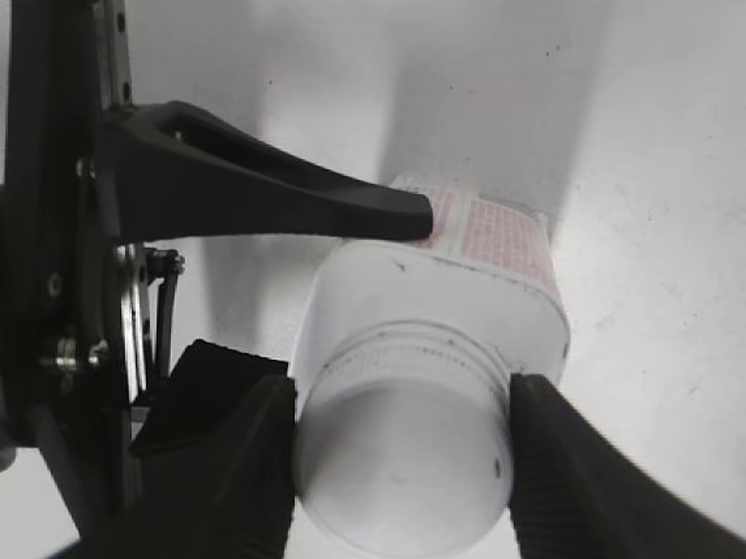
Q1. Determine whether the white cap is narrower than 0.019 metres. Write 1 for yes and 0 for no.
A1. 0

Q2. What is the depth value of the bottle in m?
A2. 0.119

